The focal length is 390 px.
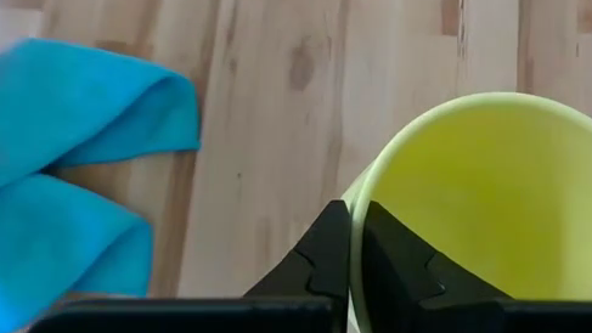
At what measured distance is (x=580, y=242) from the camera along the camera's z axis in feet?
0.39

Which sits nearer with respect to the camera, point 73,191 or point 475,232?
point 475,232

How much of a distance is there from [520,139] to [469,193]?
0.03 metres

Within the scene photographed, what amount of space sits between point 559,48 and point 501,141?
214 mm

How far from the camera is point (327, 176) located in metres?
0.27

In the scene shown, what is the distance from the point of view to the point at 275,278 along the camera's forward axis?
0.07 m

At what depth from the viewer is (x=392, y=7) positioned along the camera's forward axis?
28.2 centimetres

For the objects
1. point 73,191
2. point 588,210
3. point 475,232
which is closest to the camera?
point 588,210

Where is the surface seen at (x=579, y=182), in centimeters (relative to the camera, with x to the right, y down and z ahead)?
(8.6, 0.5, 11.3)

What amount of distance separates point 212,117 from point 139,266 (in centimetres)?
11.0

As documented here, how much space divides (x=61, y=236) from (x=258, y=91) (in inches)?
6.03

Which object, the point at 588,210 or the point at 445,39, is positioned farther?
the point at 445,39

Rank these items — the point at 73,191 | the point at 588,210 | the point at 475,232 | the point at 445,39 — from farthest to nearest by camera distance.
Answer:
the point at 445,39
the point at 73,191
the point at 475,232
the point at 588,210

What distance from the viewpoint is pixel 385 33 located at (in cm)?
28.0

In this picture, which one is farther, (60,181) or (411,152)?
(60,181)

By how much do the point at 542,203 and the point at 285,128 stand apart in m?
0.18

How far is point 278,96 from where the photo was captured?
0.917ft

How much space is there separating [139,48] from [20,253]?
0.506 ft

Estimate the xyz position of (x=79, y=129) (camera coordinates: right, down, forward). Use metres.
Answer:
(-0.140, -0.024, 0.264)

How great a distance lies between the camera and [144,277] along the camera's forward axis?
26.6cm

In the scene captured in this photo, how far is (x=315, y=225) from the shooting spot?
0.09 metres

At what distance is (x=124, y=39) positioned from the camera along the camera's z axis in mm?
293

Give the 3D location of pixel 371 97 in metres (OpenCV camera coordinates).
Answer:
(0.054, -0.049, 0.275)
